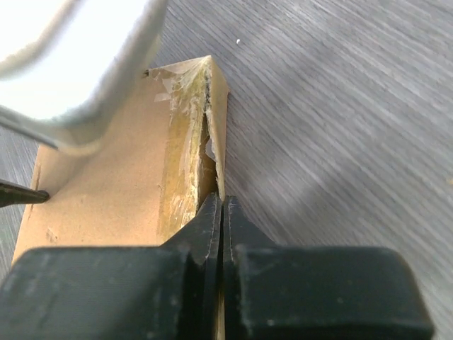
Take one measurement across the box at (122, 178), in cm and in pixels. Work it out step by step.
True span ≈ 16.1 cm
Endpoints: (13, 256), (226, 106)
Span in the image = √((226 - 13)² + (256 - 106)²) = 261 px
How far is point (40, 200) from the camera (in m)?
0.168
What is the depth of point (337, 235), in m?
0.139
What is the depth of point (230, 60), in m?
0.190
